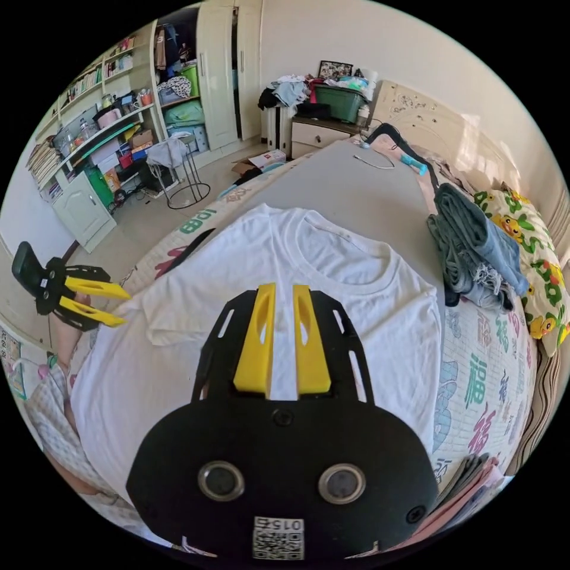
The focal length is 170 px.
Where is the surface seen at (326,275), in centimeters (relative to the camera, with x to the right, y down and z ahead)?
(7.4, -2.2, 28.0)

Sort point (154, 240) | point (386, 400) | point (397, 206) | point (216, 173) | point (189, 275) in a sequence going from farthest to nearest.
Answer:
point (216, 173), point (154, 240), point (397, 206), point (189, 275), point (386, 400)

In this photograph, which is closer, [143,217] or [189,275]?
[189,275]

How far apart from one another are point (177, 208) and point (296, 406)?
1747 millimetres

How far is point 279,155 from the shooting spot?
4.591ft

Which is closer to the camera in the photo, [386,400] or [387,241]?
[386,400]

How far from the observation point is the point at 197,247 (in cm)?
30.9

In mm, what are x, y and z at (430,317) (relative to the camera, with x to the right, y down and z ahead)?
(282, 55, 246)

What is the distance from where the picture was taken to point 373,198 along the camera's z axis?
1.432ft

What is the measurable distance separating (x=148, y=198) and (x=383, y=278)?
7.584 ft

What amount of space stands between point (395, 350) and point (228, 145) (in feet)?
8.808

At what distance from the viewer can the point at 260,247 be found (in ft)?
0.976

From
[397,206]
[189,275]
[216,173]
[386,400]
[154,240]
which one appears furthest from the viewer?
[216,173]

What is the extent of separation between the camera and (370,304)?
0.839 feet

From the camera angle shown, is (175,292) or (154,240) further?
(154,240)

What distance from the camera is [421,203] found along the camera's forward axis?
47.3 centimetres

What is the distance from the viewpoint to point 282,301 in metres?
0.254

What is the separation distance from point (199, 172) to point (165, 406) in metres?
2.286

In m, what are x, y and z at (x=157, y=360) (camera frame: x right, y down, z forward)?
(-0.190, 0.108, 0.199)

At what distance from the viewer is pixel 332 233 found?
0.326 metres

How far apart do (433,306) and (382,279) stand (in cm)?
12.8

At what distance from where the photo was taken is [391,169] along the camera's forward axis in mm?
618

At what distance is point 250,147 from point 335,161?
219.9 centimetres
